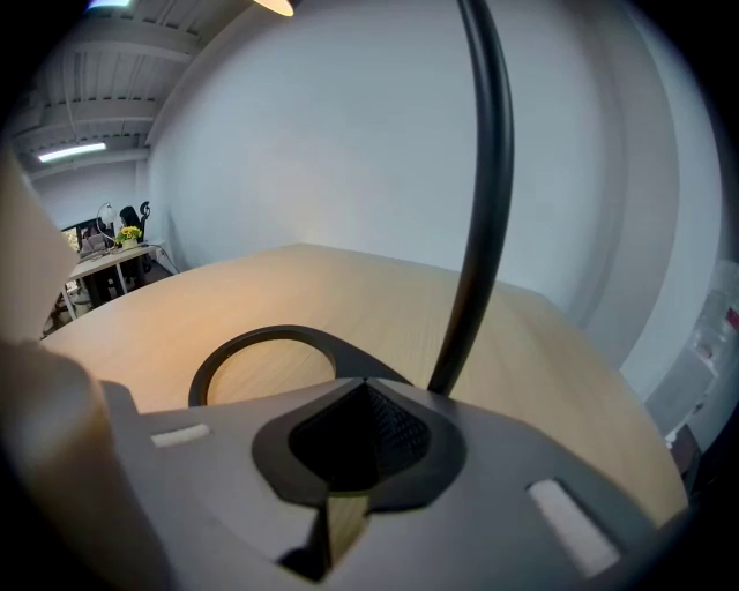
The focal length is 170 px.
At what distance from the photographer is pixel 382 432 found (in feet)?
0.269

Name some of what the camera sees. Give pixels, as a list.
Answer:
- thin stem (486, 196)
